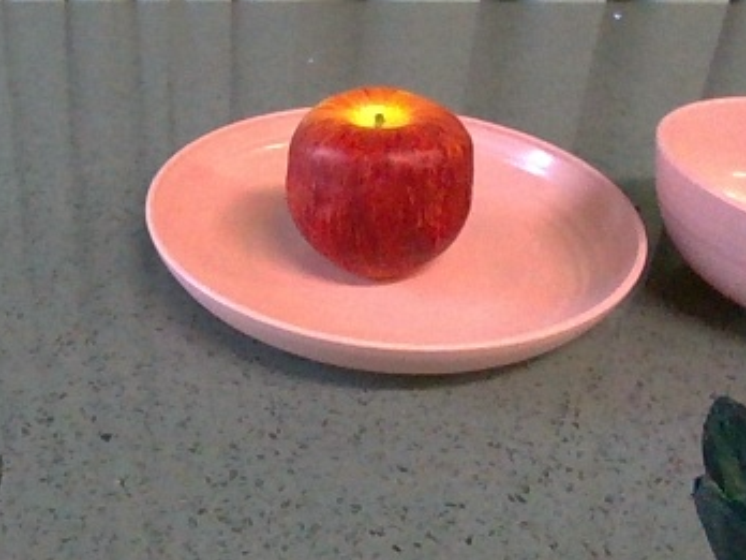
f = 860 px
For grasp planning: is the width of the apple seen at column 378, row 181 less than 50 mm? no
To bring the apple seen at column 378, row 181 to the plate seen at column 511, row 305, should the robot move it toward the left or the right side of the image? right
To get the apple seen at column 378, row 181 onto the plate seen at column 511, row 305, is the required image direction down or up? down
